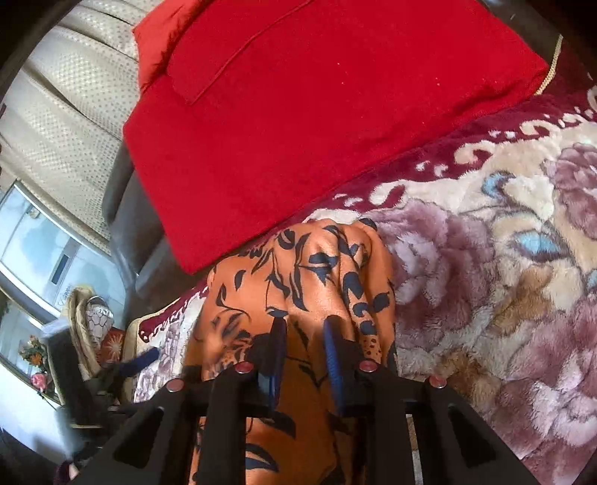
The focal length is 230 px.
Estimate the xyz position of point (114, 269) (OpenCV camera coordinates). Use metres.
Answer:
(-1.071, 0.048, 0.981)

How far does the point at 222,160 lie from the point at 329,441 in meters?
0.43

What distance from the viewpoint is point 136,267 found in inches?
28.58

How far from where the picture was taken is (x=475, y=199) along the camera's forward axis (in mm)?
148

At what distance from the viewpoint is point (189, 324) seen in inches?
14.63

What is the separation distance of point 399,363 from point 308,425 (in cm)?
7.3

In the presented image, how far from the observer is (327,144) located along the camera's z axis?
30.1 centimetres

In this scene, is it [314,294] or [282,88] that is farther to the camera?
[282,88]

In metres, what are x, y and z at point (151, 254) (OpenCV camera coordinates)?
(-0.501, -0.023, 0.642)

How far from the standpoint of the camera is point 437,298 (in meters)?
0.13

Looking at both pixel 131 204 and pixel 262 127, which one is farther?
pixel 131 204

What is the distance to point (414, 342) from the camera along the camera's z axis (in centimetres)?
12.9

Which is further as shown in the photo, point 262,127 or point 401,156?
point 262,127

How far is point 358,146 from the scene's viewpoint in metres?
0.28

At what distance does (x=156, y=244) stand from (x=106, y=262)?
0.76m

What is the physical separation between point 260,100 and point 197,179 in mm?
205

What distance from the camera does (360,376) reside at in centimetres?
7.4

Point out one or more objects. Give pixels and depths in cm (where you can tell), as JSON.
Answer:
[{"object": "orange garment", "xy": [310, 276], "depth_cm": 13.0}, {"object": "blanket", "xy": [504, 261]}, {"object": "vase", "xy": [99, 313]}]
